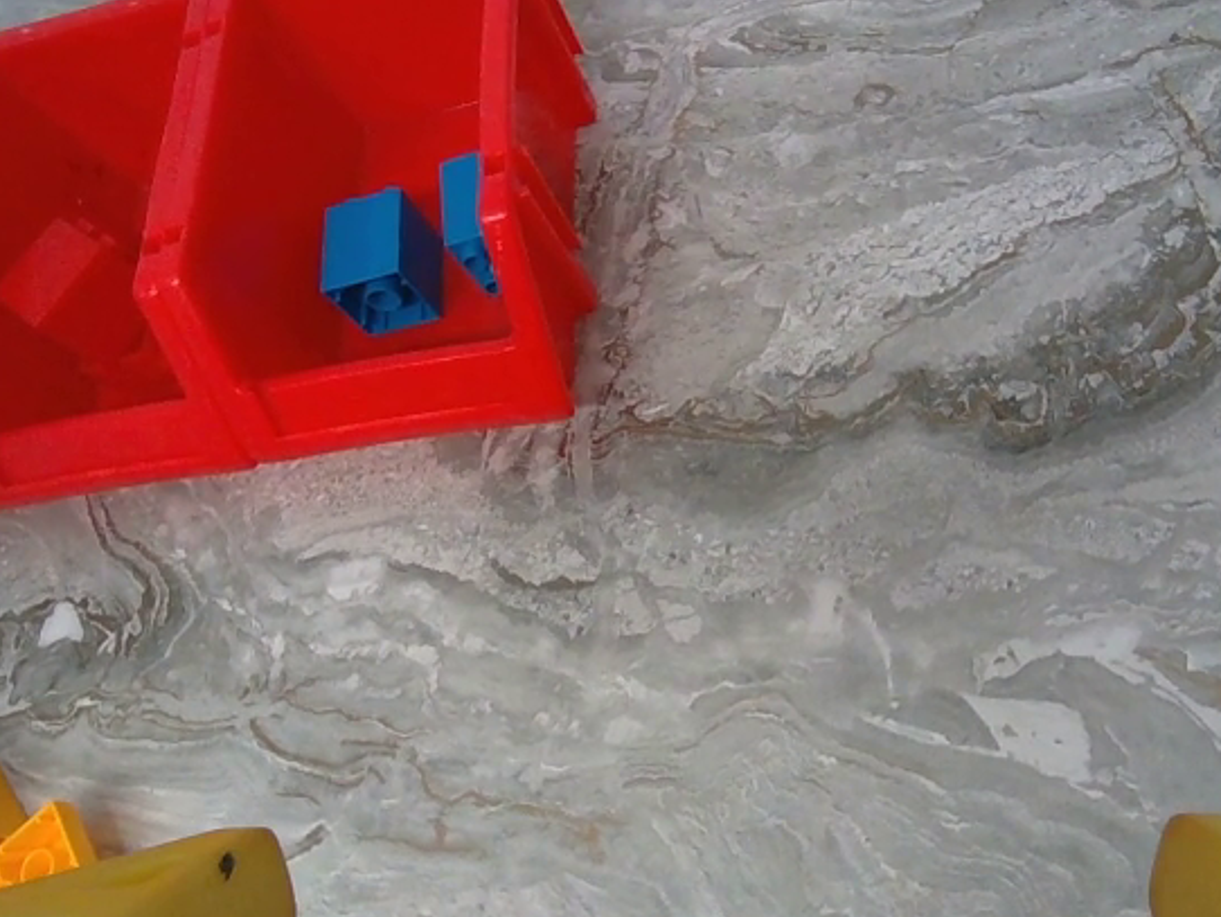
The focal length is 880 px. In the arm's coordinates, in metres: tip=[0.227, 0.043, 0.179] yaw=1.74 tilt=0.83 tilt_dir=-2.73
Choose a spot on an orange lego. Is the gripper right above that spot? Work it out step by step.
Orange lego: pixel (34, 848)
Where the gripper would land: (875, 859)
Offset right in the image ≈ -0.276 m
Offset up in the image ≈ 0.008 m
Image right, in the arm's axes = (cos(yaw), sin(yaw)) = (cos(1.74), sin(1.74)) = (-0.168, 0.986)
Image up, in the arm's axes = (-sin(yaw), cos(yaw)) = (-0.986, -0.168)
Move = offset right × image right + offset up × image up = -0.276 × (-0.168, 0.986) + 0.008 × (-0.986, -0.168) = (0.038, -0.273) m
Target = tip + move = (0.227, 0.043) + (0.038, -0.273) = (0.265, -0.230) m
Distance to move = √(0.038² + (-0.273)²) = 0.276 m
Lined up (within 0.02 m)? 0.276 ≥ 0.02, so no
